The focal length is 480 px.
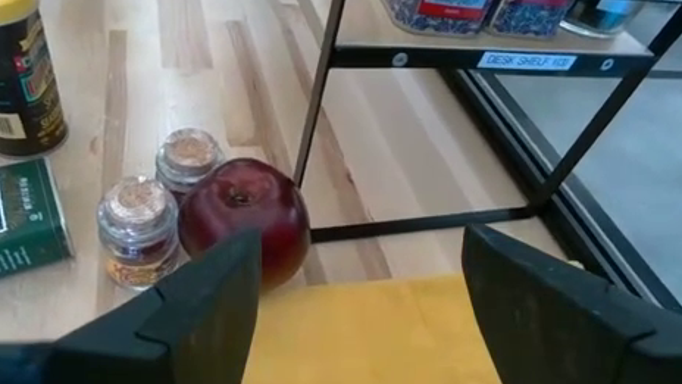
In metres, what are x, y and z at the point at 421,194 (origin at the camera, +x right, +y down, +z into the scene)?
(0.060, 0.002, 0.366)

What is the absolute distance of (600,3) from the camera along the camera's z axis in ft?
0.82

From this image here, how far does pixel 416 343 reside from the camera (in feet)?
0.90

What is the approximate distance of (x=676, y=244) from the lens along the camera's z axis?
1.62 m

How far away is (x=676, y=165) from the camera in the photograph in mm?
1945

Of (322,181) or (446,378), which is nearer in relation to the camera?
(446,378)

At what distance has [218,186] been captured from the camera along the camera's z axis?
0.778ft

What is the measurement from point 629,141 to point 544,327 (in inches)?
88.11

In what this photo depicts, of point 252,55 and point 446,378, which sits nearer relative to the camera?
point 446,378

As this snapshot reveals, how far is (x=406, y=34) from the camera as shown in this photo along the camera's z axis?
0.739 ft

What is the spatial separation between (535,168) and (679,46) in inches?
121.36

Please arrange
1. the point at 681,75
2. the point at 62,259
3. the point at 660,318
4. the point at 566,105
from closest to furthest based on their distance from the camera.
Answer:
the point at 660,318 < the point at 62,259 < the point at 566,105 < the point at 681,75

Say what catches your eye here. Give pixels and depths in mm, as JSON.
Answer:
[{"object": "yellow board", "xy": [379, 349], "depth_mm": 269}, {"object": "red apple", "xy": [243, 215], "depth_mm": 228}]

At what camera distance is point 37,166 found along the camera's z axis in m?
0.26

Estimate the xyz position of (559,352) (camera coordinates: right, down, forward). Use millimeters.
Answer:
(33, 24, 74)

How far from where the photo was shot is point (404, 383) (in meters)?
0.26

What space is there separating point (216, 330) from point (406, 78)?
16.68 inches

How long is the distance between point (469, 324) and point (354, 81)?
247 millimetres
